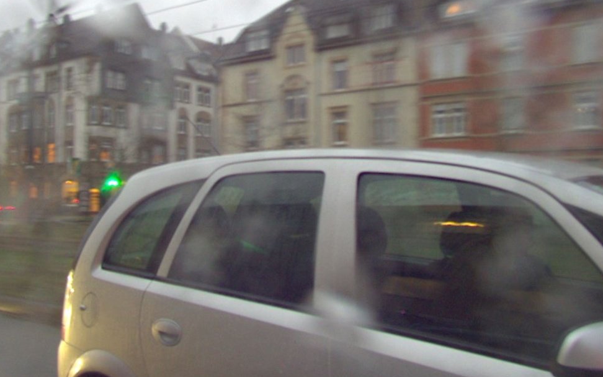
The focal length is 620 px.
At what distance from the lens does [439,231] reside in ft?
6.44

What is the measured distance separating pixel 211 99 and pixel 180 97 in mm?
5084

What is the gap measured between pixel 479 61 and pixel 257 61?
635 inches

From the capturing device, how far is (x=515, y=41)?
36764 mm

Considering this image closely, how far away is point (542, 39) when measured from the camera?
35791mm

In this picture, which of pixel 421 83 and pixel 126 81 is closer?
pixel 421 83

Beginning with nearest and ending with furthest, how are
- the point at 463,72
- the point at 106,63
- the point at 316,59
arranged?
1. the point at 463,72
2. the point at 316,59
3. the point at 106,63

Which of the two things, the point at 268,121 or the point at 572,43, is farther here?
the point at 268,121

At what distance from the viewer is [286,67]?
4487 cm

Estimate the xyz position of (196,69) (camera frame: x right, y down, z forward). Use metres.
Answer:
(-12.08, -13.29, 69.76)

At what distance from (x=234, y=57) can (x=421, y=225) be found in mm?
46748

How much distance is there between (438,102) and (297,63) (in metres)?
10.9

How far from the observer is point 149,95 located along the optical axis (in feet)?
202

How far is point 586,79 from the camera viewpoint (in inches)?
1363

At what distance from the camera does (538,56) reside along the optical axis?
36.0m

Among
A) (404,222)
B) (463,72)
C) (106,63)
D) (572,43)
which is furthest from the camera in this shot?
(106,63)

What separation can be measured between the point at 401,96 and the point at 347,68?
449 cm

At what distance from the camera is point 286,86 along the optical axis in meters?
44.6

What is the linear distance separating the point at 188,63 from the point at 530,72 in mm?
43142

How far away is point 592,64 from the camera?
34.5 metres

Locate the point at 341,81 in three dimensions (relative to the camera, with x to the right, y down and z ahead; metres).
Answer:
(2.91, -7.81, 47.01)

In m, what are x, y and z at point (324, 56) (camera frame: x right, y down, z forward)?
(1.48, -8.87, 43.29)

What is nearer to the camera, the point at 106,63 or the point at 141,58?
the point at 106,63
